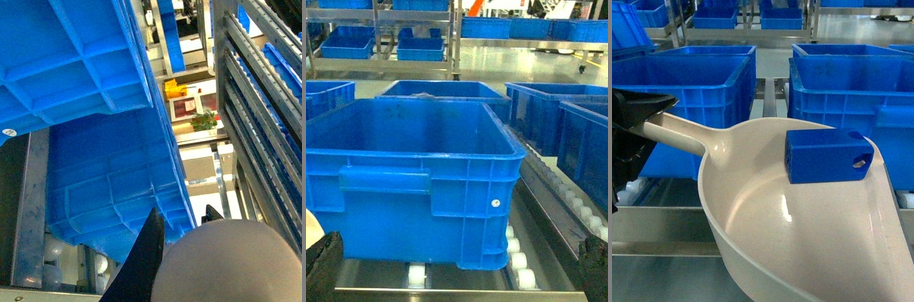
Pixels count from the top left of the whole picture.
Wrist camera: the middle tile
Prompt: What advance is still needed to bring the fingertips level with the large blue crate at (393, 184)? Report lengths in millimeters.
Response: 196 millimeters.

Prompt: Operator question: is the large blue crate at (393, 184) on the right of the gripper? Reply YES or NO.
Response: NO.

